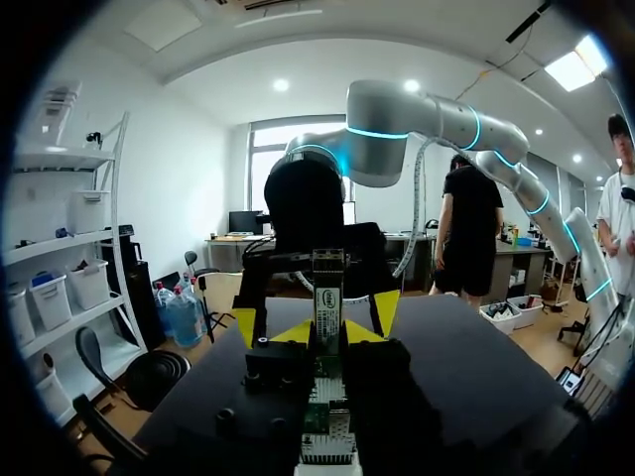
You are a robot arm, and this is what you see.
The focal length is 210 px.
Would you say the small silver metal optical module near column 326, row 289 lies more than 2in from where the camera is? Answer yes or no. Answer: Yes.
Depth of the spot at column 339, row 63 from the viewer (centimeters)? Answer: It's 154.1cm away.
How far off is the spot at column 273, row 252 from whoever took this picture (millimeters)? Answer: I'd say 199mm.
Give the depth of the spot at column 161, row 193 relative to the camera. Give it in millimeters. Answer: I'd estimate 1695mm.
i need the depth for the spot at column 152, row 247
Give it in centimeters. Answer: Depth: 160.0cm.
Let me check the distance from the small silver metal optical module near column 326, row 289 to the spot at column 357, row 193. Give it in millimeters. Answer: Roughly 2966mm.
